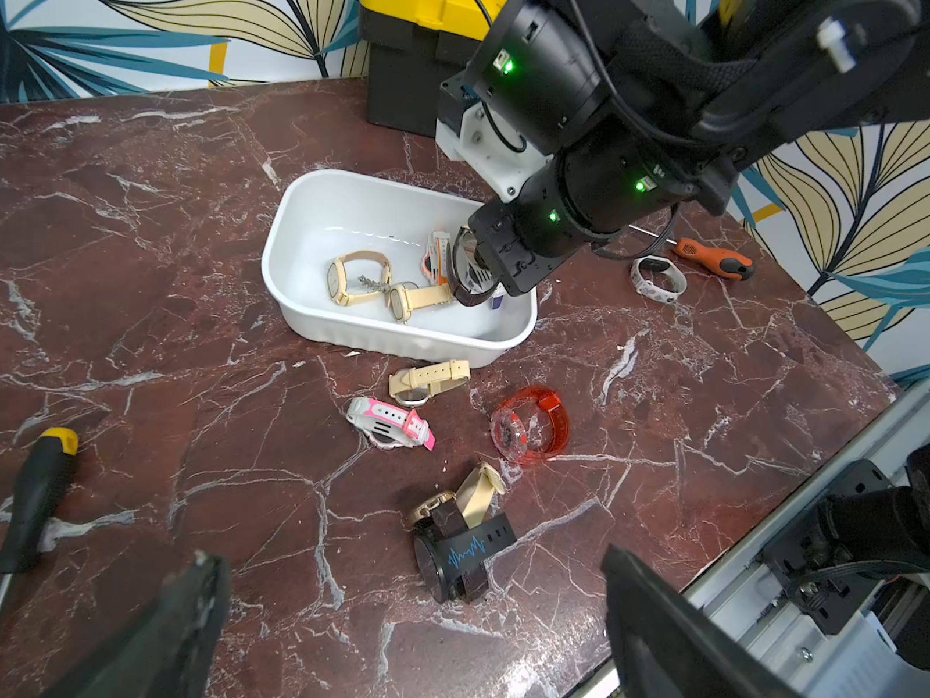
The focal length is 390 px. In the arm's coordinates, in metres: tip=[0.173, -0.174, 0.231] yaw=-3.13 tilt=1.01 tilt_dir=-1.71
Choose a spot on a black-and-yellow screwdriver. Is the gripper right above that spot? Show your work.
Black-and-yellow screwdriver: at (49, 466)
Spot straight below the gripper: (346, 580)
Error right in the picture ≈ -0.207 m
Error up in the picture ≈ 0.064 m
Picture right, in the arm's axes = (cos(yaw), sin(yaw)) = (cos(-3.13), sin(-3.13)) = (-1.000, -0.012)
Picture up, in the arm's axes = (-sin(yaw), cos(yaw)) = (0.012, -1.000)
Move = error right * picture right + error up * picture up = -0.207 * (-1.000, -0.012) + 0.064 * (0.012, -1.000) = (0.208, -0.062) m
Goal = tip + move = (0.173, -0.174) + (0.208, -0.062) = (0.381, -0.236) m
Length of the move = sqrt(0.208^2 + (-0.062)^2) = 0.217 m
Lined up (within 0.02 m)? 0.217 >= 0.02, so no
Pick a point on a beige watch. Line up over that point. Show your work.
Beige watch: at (417, 384)
Spot straight below the gripper: (346, 580)
Error right in the picture ≈ 0.048 m
Error up in the picture ≈ 0.139 m
Picture right, in the arm's axes = (cos(yaw), sin(yaw)) = (cos(-3.13), sin(-3.13)) = (-1.000, -0.012)
Picture up, in the arm's axes = (-sin(yaw), cos(yaw)) = (0.012, -1.000)
Move = error right * picture right + error up * picture up = 0.048 * (-1.000, -0.012) + 0.139 * (0.012, -1.000) = (-0.046, -0.140) m
Goal = tip + move = (0.173, -0.174) + (-0.046, -0.140) = (0.127, -0.314) m
Length of the move = sqrt((-0.046)^2 + (-0.140)^2) = 0.147 m
Lined up to begin with (within 0.02 m)? 0.147 >= 0.02, so no
